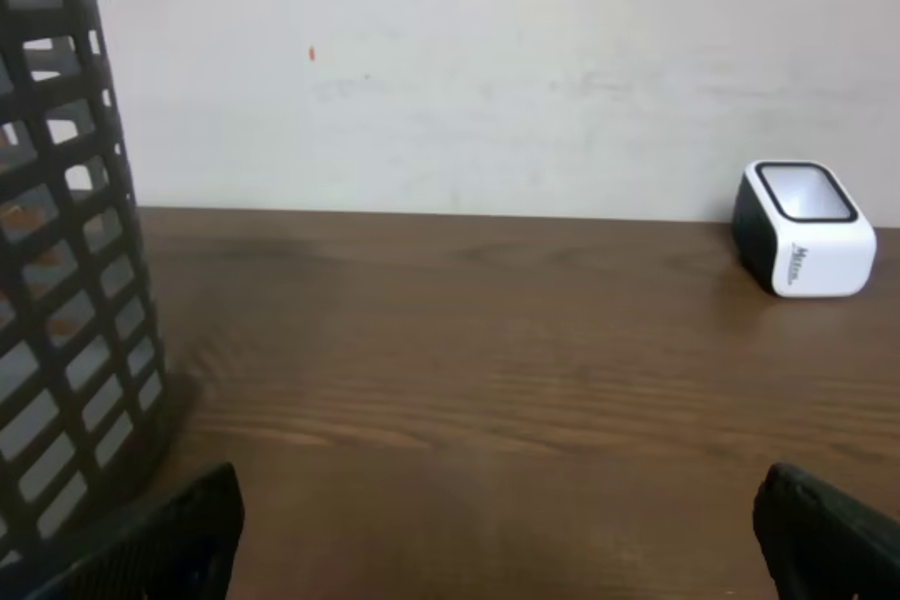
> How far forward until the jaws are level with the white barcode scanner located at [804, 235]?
about 35.5cm
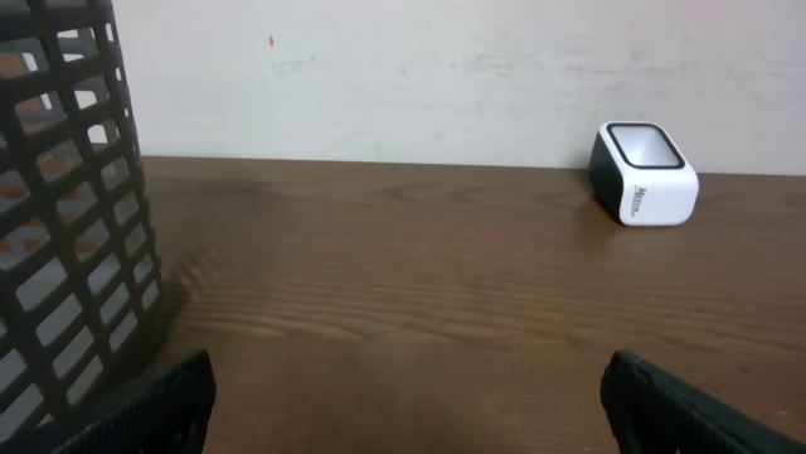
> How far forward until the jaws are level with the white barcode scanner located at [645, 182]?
about 35.2cm
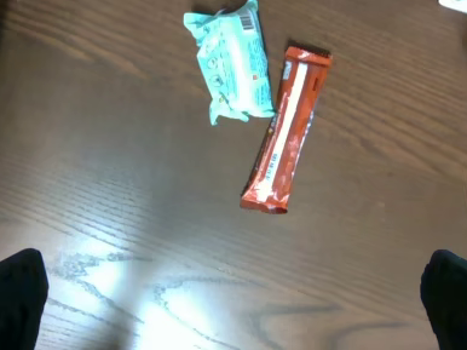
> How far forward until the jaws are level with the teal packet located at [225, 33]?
about 31.7cm
